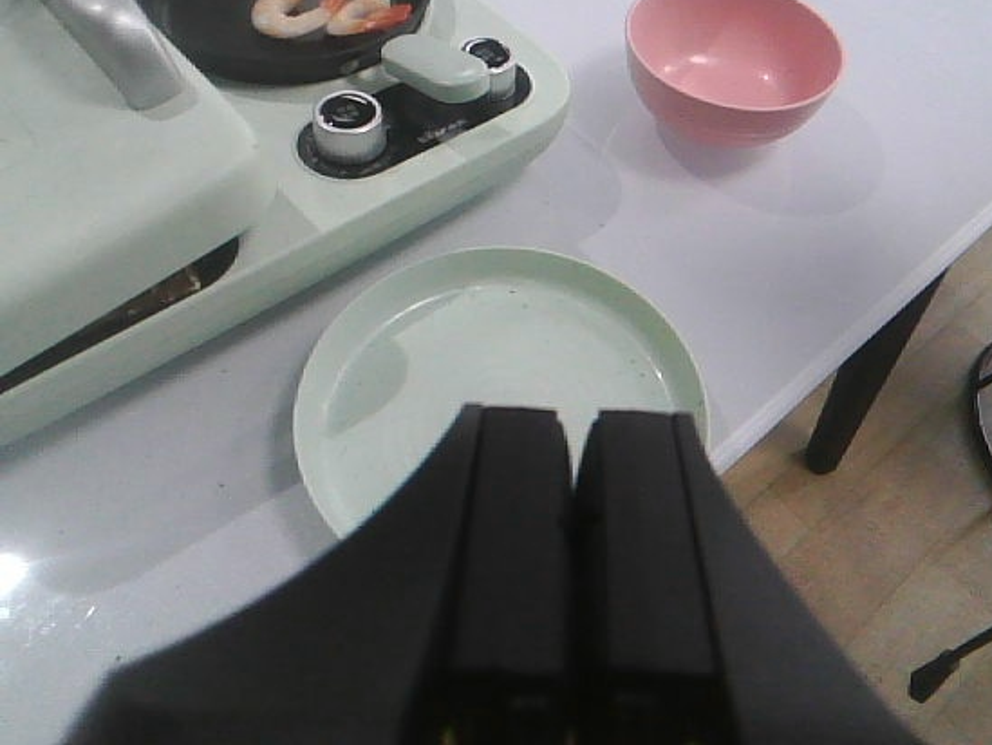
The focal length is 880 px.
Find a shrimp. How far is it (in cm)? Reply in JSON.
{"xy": [371, 11], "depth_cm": 49.7}
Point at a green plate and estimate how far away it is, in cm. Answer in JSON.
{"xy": [519, 328], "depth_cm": 44.7}
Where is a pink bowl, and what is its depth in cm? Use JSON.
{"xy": [736, 62], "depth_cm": 59.5}
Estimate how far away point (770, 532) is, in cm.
126.4
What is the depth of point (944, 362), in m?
1.496
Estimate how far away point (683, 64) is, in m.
0.583
